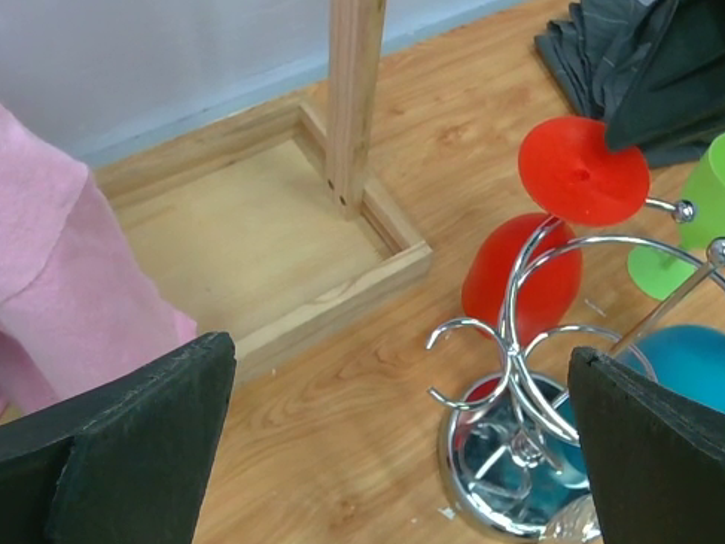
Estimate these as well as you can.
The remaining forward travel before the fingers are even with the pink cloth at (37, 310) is 3cm.
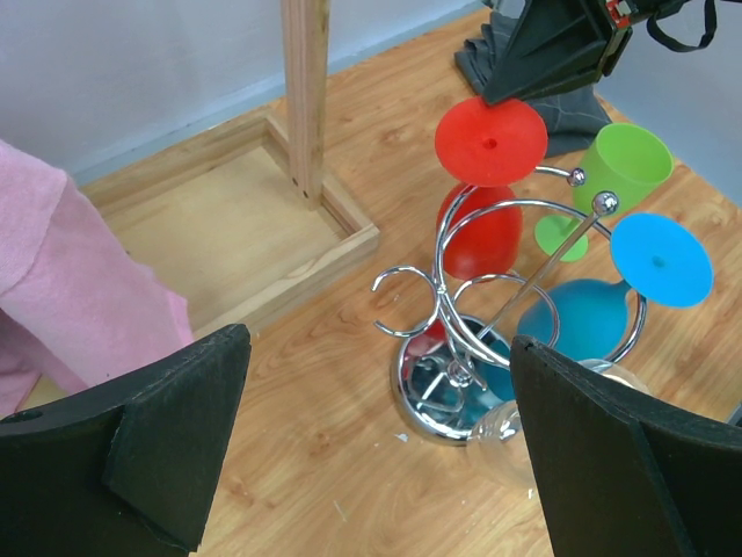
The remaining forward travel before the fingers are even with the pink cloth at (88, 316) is 3cm.
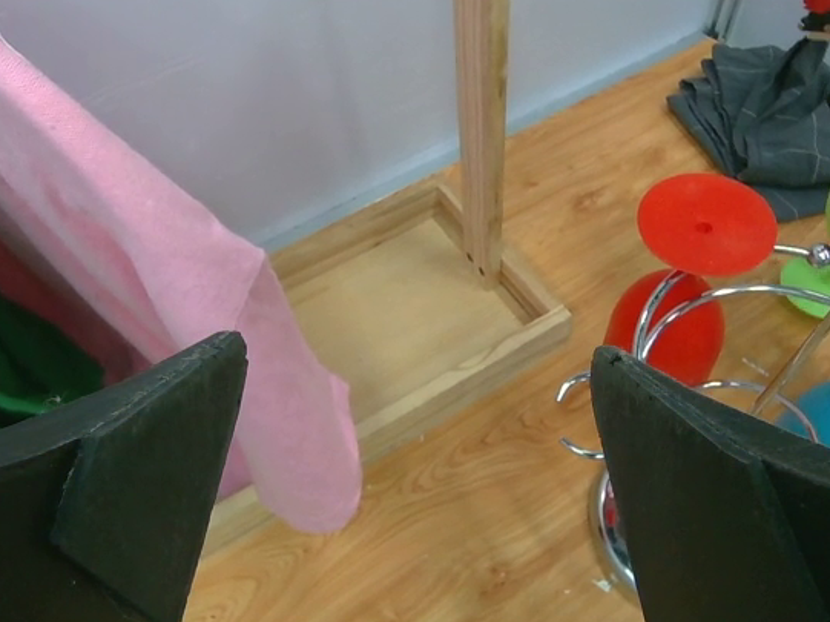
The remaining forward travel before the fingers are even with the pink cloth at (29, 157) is 7cm.
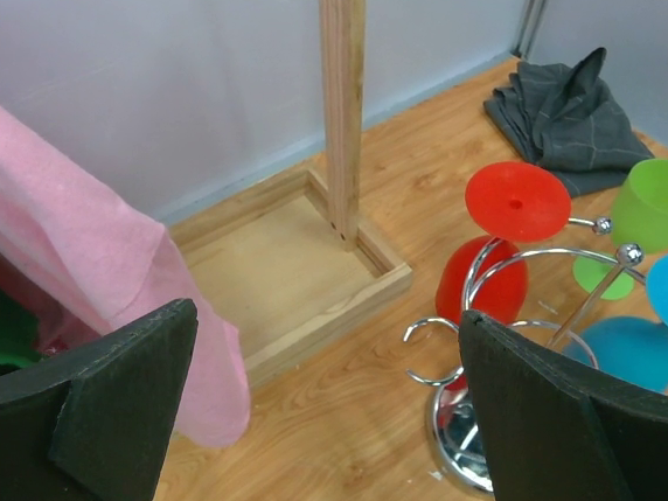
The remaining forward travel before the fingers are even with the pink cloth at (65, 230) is 4cm.
